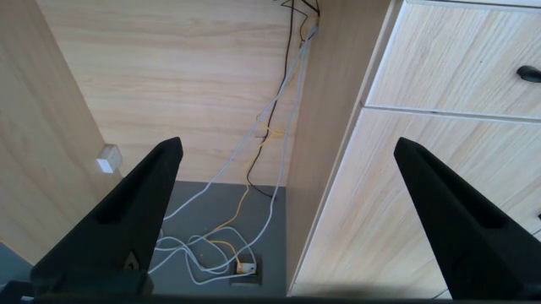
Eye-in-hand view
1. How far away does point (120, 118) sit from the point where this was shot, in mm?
1050mm
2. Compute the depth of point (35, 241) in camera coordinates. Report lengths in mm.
842mm
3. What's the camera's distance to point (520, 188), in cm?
47.2cm
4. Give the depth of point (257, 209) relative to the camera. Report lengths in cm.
119.6cm
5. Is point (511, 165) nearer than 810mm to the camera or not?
yes
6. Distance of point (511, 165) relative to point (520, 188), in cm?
7.1cm
